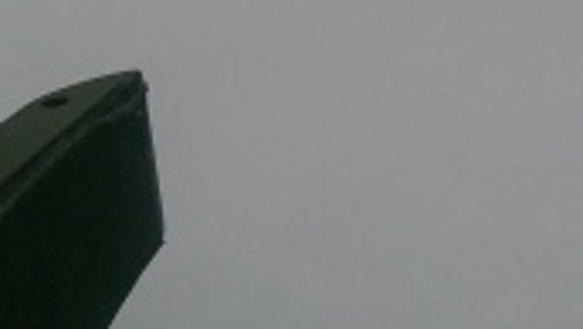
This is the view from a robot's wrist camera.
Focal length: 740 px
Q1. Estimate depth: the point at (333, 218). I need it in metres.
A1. I'd say 0.215 metres.

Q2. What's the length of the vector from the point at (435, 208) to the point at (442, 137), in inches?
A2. Best guess: 1.4 inches.

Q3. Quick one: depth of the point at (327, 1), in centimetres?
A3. It's roughly 32.0 centimetres from the lens.

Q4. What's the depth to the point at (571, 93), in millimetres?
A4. Roughly 260 millimetres from the viewpoint.

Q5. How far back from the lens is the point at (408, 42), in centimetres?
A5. I'd estimate 29.1 centimetres.

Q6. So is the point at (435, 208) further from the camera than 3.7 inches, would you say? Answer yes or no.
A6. Yes.

